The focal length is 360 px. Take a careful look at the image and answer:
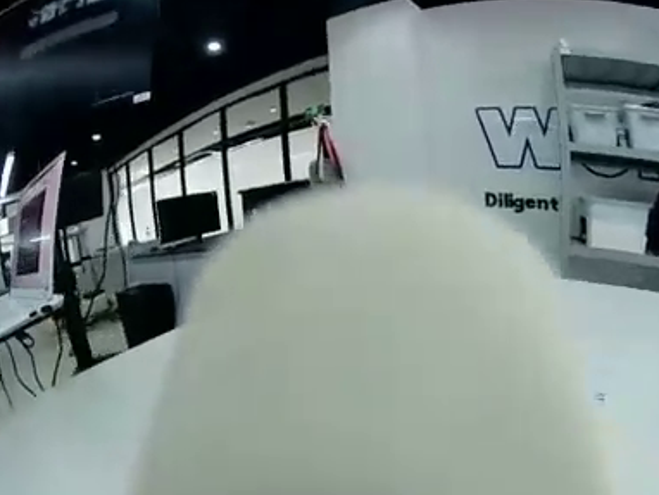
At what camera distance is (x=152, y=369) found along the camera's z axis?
0.477 meters

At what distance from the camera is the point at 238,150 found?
13.568 ft

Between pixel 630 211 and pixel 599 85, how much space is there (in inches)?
37.08

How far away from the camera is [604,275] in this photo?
1807mm

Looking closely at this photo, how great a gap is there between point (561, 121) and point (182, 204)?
8.440ft

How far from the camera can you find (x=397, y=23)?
227.9cm

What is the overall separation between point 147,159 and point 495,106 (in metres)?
4.984

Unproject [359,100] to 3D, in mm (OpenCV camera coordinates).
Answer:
(198, -1103, 2546)

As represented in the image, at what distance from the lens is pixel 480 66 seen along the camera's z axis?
2259 millimetres

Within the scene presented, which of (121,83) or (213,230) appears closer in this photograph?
(121,83)

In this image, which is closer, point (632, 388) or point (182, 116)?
point (632, 388)

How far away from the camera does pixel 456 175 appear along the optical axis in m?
2.471

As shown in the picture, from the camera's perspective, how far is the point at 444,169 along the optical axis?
8.234 feet

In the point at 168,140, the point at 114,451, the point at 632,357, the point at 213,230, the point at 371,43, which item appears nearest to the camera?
the point at 114,451

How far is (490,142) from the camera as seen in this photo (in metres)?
2.309

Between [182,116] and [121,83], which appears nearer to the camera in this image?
[121,83]

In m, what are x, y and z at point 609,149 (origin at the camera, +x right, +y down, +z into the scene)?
(1.354, -0.596, 1.388)

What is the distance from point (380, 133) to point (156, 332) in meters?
2.065

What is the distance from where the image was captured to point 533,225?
7.259 feet

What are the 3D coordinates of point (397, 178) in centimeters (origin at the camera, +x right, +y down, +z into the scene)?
(46.3, -49.5, 249.4)

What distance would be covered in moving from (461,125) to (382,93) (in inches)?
23.52

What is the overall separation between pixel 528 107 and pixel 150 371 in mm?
2587

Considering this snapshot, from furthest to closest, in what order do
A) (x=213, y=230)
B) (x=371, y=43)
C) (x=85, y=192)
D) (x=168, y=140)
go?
(x=168, y=140), (x=213, y=230), (x=371, y=43), (x=85, y=192)
